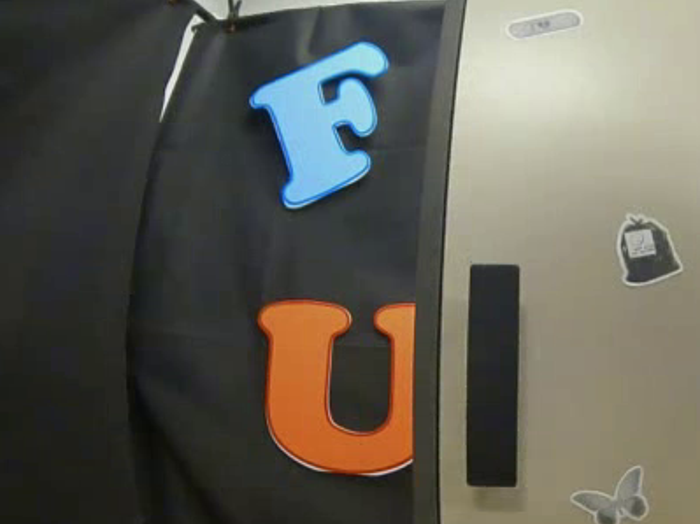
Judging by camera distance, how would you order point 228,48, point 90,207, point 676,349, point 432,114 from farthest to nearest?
1. point 228,48
2. point 90,207
3. point 432,114
4. point 676,349

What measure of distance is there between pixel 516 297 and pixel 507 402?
0.066 m

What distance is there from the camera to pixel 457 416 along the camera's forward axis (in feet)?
0.997

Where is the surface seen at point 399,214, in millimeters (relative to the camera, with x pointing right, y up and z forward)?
(73, 81, 853)

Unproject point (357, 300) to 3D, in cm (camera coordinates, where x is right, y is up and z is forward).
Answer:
(1.0, -6.3, 82.5)

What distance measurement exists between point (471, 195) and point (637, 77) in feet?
0.498

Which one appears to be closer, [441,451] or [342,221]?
[441,451]

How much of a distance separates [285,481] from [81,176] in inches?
23.91

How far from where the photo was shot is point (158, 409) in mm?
851

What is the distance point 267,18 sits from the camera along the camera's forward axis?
103.4 cm

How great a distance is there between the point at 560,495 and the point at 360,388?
516 millimetres

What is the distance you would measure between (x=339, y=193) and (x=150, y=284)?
359mm

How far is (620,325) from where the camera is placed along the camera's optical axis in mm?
290

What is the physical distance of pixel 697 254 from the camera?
0.287 meters

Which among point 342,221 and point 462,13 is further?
point 342,221

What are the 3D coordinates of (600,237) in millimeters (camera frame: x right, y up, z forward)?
(146, 18, 305)

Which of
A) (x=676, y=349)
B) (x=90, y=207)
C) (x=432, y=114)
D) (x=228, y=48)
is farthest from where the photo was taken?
(x=228, y=48)

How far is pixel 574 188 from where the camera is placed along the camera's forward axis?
1.041 ft

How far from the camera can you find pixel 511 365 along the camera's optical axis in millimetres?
287

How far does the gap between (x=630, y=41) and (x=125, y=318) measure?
822mm

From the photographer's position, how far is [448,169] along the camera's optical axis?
34.4cm

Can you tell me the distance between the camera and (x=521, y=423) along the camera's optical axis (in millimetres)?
290

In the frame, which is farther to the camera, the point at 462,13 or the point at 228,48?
the point at 228,48
